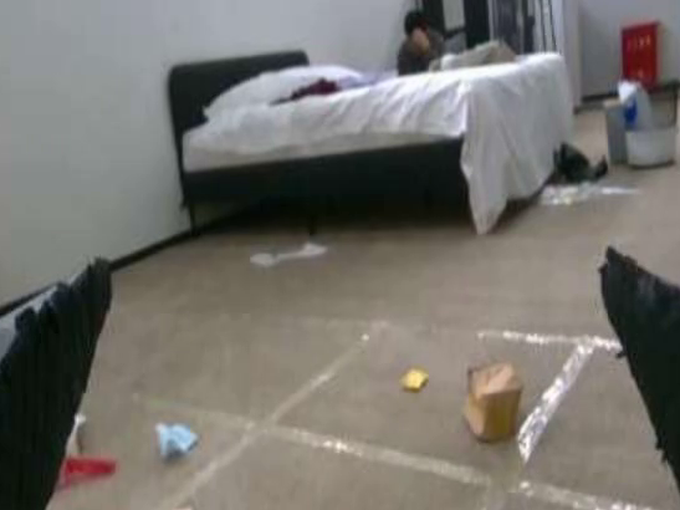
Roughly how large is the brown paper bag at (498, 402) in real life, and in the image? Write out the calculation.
Actual size ≈ 10.1 cm
Edges: (468, 398), (518, 405)
Apparent size = √((518 − 468)² + (405 − 398)²) = 50 px
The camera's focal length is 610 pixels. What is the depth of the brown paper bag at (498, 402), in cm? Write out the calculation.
Depth = focal length × actual size / apparent size = 610 × 10.1 / 50 = 123.2 cm
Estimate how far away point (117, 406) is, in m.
1.776
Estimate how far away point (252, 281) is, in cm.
271.4
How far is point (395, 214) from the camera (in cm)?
334.1
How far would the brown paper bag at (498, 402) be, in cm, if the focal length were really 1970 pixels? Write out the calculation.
Depth = focal length × actual size / apparent size = 1970 × 10.1 / 50 = 397.9 cm
